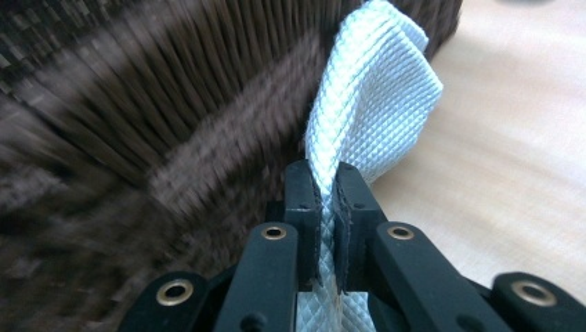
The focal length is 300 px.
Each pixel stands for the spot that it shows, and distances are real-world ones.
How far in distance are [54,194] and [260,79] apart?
2.60 inches

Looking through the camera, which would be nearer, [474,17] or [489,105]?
[489,105]

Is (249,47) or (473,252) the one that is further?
(473,252)

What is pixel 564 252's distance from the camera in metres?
0.132

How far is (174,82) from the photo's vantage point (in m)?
0.081

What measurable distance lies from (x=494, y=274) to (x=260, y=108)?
125 mm

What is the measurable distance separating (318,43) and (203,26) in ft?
0.113

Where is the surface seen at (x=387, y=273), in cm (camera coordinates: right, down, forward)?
(1.9, 2.2, 6.1)

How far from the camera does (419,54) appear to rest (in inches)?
4.40

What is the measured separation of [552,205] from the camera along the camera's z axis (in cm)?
14.4

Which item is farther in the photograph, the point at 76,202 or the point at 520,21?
the point at 520,21

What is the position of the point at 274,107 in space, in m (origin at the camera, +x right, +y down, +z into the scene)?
(-0.007, -0.022, 0.112)

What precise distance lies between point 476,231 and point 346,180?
3.80 inches

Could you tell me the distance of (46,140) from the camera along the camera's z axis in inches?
2.61

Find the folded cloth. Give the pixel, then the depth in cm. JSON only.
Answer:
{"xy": [373, 89], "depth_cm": 10.4}

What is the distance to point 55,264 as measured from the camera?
8.1cm

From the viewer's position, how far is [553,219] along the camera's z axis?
141mm

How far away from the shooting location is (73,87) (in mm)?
66
